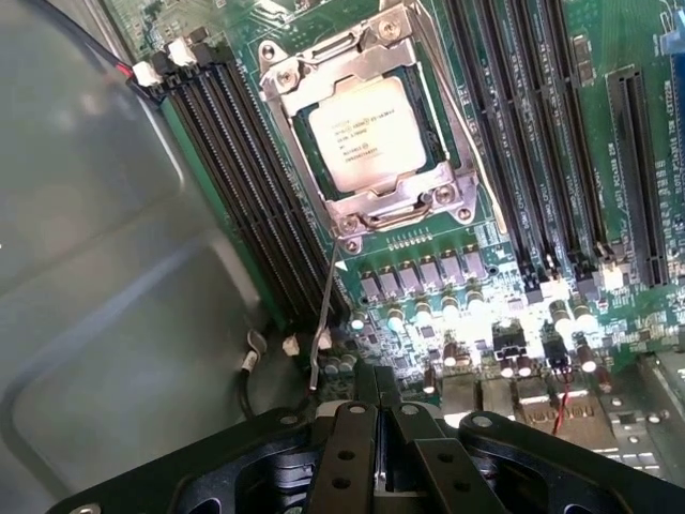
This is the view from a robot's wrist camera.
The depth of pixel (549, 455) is 3.4 inches.
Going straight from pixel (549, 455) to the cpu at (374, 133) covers 5.3 inches.
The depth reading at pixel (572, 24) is 6.0 inches.
